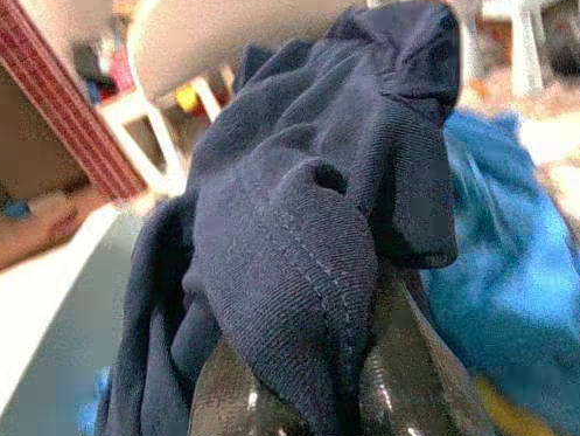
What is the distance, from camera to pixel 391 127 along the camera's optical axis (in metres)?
0.094

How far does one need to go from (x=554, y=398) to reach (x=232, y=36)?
0.795m

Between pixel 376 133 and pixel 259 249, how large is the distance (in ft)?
0.127

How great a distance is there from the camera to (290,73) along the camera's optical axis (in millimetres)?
146

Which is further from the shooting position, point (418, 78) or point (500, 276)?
point (500, 276)

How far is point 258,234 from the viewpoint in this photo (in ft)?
0.229

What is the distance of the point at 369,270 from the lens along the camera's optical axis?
0.213ft

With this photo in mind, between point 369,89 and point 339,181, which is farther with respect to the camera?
point 369,89

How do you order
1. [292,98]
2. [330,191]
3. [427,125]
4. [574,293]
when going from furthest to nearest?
[574,293]
[292,98]
[427,125]
[330,191]

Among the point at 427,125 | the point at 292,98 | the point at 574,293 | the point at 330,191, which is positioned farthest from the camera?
the point at 574,293

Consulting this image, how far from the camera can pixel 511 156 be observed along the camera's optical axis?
25.9 centimetres

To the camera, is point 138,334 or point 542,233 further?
point 542,233

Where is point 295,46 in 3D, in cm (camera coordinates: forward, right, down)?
(16.1, 0.2, -5.8)

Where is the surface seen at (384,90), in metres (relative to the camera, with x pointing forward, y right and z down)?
(0.103, 0.020, -0.027)

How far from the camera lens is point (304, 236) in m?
0.066

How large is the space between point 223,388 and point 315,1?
854 millimetres

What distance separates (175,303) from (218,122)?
0.054 metres

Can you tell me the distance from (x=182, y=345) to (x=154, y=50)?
863mm

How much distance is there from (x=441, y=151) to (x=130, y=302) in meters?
0.076

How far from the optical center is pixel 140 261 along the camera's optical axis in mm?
107

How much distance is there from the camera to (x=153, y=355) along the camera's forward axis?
4.06 inches

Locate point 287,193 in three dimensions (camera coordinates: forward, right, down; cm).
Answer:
(7.2, 0.0, -0.4)

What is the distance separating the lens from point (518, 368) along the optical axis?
194 millimetres
